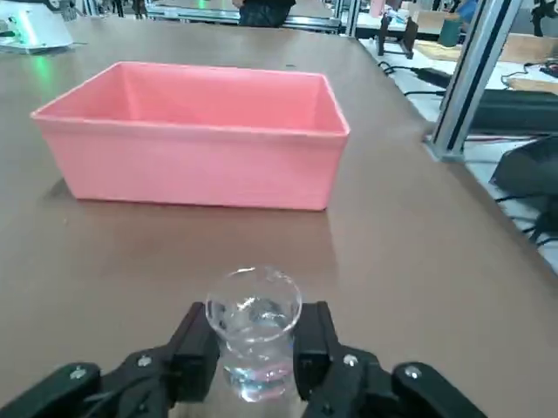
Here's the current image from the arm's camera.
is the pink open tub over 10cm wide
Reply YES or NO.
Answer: YES
